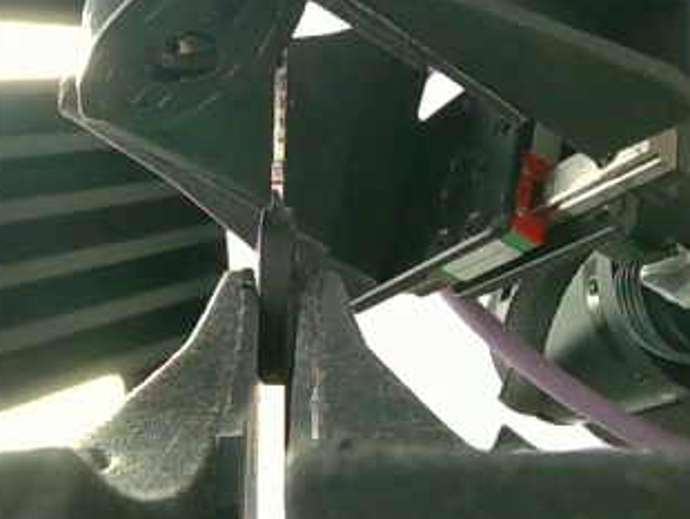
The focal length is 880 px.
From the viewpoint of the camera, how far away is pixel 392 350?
0.833 meters

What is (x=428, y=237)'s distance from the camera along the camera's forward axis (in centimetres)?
18.9

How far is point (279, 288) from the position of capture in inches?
5.11

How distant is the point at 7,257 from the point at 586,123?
7.354 ft

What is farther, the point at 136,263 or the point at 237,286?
the point at 136,263

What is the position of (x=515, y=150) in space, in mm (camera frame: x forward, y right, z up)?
(174, 34, 22)

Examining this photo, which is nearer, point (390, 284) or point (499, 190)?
point (499, 190)

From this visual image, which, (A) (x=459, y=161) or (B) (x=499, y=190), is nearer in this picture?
(B) (x=499, y=190)

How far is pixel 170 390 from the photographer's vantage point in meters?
0.094

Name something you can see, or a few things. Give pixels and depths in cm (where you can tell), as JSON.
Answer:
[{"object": "round keyhole", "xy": [194, 47], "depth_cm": 14.2}, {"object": "blade", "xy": [281, 141]}]

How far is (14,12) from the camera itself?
2204 mm

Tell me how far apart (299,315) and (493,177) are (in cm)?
7.0

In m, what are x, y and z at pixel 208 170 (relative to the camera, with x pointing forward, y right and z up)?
(0.175, -0.028, 0.018)

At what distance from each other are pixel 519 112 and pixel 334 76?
0.077 meters

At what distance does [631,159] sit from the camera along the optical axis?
150 mm

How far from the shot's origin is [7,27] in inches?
85.80

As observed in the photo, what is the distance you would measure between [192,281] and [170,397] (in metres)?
2.645

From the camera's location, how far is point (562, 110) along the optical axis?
0.440 feet
